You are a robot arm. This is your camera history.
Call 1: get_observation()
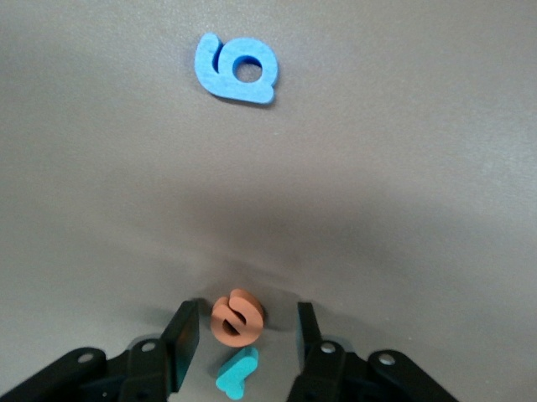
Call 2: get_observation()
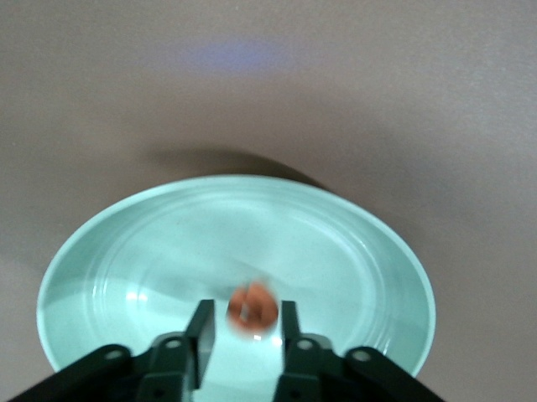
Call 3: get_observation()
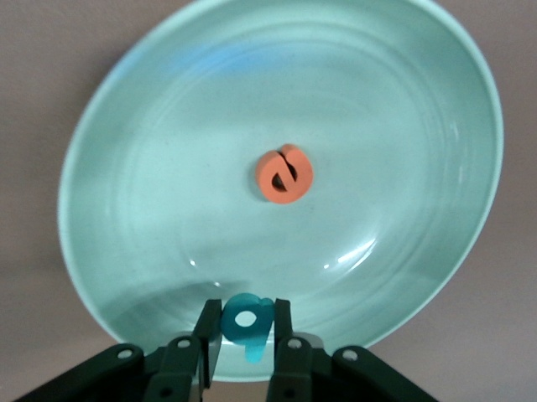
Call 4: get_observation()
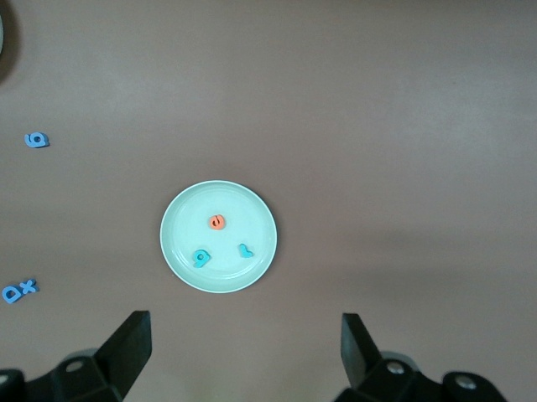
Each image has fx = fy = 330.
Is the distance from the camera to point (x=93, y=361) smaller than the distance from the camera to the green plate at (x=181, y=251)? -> Yes
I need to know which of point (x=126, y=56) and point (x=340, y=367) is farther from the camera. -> point (x=340, y=367)
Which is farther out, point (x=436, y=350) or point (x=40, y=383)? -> point (x=436, y=350)
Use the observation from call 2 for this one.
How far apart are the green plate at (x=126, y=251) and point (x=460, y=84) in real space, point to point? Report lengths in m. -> 0.167
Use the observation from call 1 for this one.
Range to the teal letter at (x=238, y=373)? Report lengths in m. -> 0.161
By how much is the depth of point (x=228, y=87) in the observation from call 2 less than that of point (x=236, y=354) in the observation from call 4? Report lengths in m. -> 0.482
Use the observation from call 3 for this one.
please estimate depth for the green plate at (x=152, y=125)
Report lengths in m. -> 0.125
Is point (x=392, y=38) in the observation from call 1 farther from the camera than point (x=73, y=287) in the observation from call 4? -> No
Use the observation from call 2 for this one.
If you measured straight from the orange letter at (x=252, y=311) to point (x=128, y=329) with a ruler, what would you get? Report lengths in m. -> 0.082
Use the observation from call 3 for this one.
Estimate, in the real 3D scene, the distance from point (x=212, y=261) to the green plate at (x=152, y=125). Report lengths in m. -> 0.073
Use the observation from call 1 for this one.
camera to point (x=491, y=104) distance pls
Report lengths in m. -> 0.139
